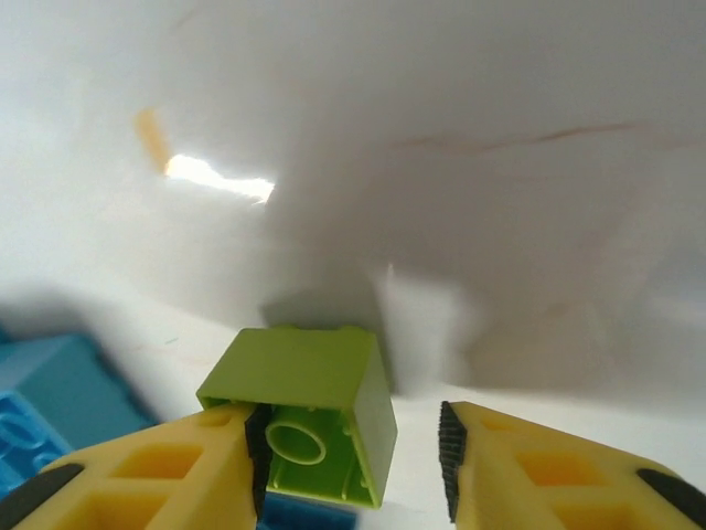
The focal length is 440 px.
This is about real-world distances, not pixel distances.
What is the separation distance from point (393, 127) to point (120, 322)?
0.284 feet

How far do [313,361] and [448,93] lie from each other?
0.055 meters

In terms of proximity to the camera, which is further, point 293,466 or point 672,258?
point 293,466

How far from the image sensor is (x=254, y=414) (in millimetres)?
83

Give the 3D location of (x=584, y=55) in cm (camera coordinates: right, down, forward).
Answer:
(3.3, -2.9, 6.0)

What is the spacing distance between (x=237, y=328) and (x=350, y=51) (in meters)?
0.067

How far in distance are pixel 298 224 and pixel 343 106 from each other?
25mm

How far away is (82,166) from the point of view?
0.088 metres

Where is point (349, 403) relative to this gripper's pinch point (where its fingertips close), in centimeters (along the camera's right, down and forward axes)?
(-0.2, -0.9, -1.7)

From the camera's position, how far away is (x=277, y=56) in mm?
69

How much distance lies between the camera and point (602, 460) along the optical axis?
0.065m

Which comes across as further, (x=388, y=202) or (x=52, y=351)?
(x=52, y=351)

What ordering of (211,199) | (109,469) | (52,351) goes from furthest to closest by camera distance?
(52,351) → (211,199) → (109,469)

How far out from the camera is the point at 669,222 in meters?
0.071

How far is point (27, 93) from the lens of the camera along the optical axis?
0.265 ft

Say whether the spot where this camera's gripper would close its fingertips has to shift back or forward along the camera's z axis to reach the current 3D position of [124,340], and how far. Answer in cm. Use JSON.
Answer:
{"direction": "forward", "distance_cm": 2.1}

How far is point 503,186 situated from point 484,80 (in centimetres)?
1.8

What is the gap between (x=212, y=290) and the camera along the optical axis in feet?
0.325

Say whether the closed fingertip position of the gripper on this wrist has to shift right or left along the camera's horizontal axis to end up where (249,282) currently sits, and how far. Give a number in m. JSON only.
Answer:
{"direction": "left", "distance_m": 0.024}

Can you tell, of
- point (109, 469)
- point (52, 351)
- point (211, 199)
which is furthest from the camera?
point (52, 351)

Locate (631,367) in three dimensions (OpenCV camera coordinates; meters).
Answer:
(0.057, 0.021, 0.088)

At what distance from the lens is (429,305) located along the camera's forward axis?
3.51 inches

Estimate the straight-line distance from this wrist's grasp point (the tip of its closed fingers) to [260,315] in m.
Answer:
0.032

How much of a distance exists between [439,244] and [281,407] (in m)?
0.045

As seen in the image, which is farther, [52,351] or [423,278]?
[52,351]

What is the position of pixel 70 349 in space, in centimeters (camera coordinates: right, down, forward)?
(-7.2, 2.2, 11.0)

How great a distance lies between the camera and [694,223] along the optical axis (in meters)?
0.070
